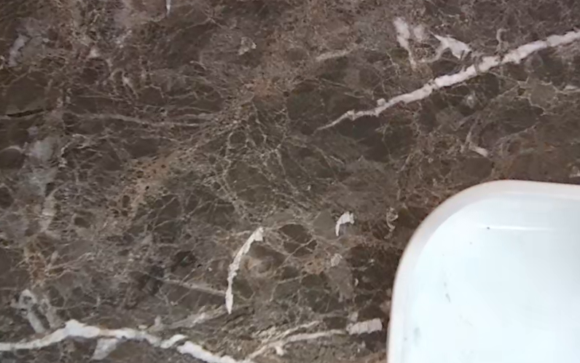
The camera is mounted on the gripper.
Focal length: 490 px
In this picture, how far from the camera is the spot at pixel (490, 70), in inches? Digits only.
9.9

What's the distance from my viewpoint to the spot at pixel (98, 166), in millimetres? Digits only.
272

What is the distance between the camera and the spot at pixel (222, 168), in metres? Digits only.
0.265

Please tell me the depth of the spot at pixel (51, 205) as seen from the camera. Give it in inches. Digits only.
10.8

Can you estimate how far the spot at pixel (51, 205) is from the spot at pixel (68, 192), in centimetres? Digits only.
1.0

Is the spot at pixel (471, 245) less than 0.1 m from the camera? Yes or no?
No.

